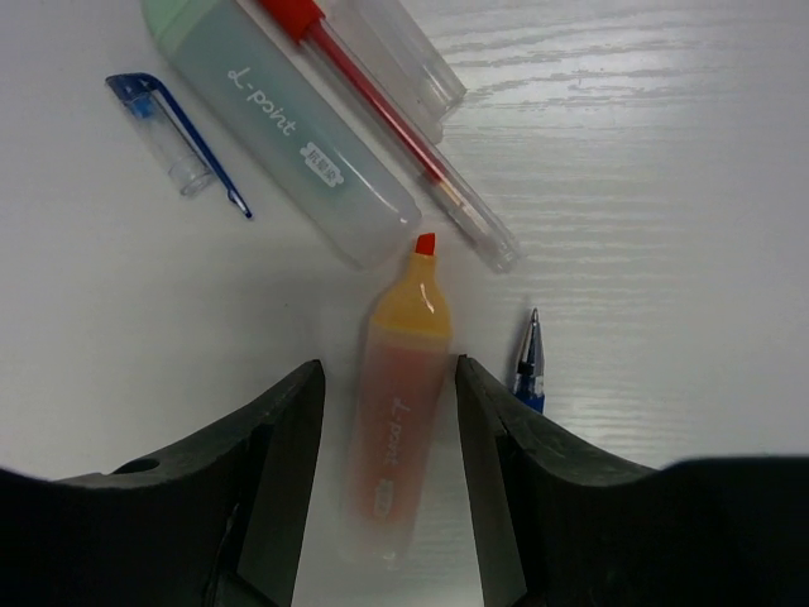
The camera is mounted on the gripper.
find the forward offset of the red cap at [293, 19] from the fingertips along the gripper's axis About 6.0 cm
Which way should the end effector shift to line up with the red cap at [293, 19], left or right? Left
